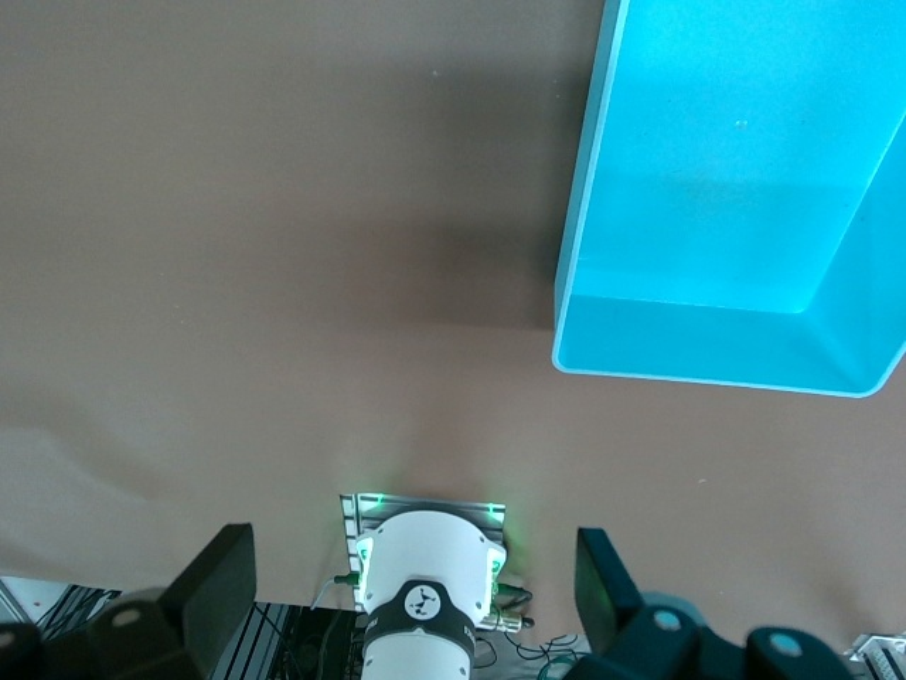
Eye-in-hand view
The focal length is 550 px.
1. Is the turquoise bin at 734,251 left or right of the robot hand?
right
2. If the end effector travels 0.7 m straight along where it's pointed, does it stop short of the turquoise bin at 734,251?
no
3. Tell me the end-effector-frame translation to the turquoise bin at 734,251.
right 0.239 m, then up 0.100 m, then forward 0.290 m
